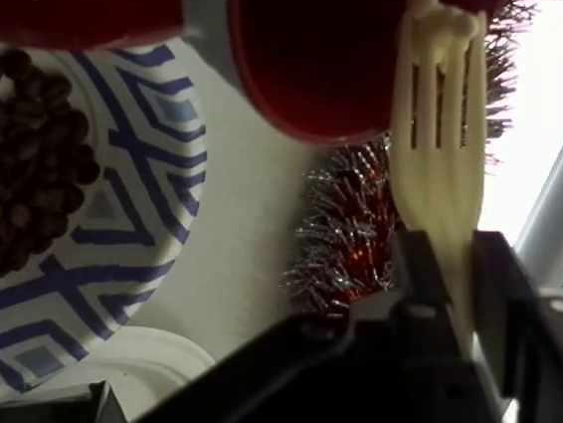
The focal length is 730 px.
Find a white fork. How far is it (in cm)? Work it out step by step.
Pixel: (439, 174)
Opposite edges: (389, 160), (484, 165)
Size in the image = √((484 - 389)² + (165 - 160)²) = 95 px
True size ≈ 2.2 cm
Depth = focal length × true size / size in the image = 730 × 2.2 / 95 = 16.9 cm
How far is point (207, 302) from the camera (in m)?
0.353
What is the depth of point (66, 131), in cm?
24.2
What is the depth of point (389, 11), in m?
0.208
